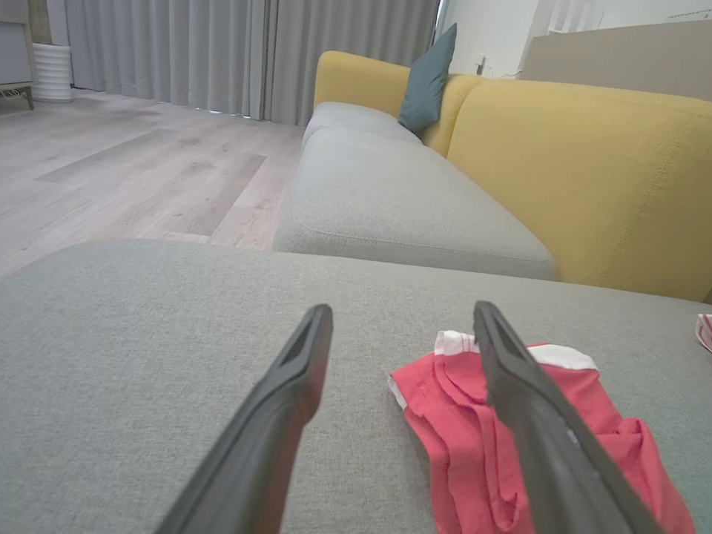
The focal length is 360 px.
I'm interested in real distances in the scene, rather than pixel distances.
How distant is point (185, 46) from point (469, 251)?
139.87 inches

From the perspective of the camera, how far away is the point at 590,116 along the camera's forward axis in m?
0.734

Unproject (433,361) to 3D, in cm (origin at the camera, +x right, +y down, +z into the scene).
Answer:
(5.3, 6.4, 24.0)

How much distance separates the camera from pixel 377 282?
414 millimetres

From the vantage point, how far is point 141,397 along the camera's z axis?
241mm

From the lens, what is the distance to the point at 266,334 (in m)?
0.305

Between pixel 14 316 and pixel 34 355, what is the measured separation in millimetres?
65

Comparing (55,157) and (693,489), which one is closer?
(693,489)

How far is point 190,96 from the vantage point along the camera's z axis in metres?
3.413

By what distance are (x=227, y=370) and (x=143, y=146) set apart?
2.208 m

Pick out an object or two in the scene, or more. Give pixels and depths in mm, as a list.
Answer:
- yellow backrest (609, 179): 643 mm

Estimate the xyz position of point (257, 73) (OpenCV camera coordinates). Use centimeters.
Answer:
(-84.9, -169.7, 334.0)

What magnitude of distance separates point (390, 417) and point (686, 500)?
21.0cm

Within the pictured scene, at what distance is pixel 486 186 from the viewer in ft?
3.800

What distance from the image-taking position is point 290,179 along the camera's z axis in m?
2.010

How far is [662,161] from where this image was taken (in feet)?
1.822

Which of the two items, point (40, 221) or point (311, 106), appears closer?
point (40, 221)

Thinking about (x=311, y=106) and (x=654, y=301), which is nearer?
(x=654, y=301)
